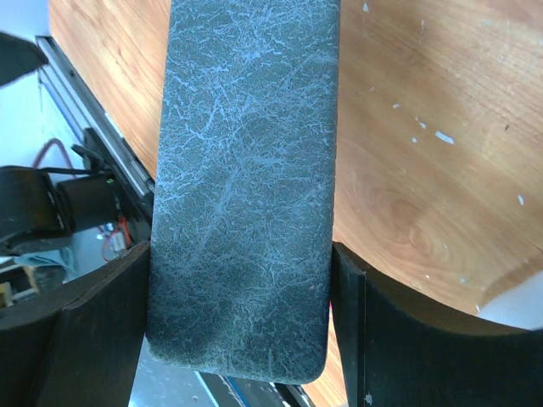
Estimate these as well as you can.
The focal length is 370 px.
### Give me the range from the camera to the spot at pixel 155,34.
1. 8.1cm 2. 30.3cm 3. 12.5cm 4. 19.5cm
2. 30.3cm

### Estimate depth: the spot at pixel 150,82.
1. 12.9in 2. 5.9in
1. 12.9in

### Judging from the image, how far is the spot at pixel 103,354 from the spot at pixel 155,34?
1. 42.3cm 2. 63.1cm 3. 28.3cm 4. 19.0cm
3. 28.3cm

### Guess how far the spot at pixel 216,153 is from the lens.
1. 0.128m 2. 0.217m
1. 0.128m

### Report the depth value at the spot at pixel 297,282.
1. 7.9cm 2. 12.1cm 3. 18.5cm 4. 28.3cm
2. 12.1cm

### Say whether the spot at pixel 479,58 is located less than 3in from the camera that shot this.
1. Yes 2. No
2. No

